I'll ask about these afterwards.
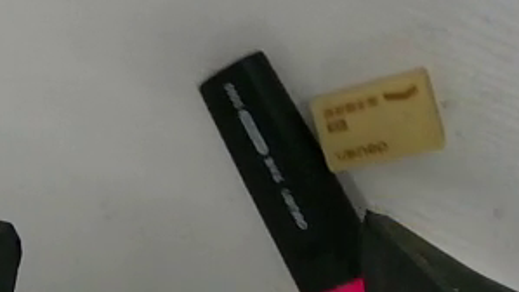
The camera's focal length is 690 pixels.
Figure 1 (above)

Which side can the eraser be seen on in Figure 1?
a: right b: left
a
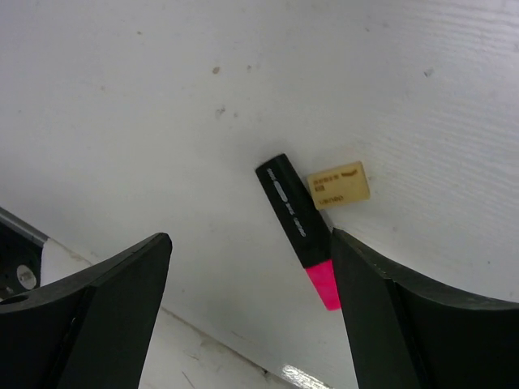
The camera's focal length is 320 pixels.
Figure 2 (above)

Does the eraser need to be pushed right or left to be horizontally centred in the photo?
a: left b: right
a
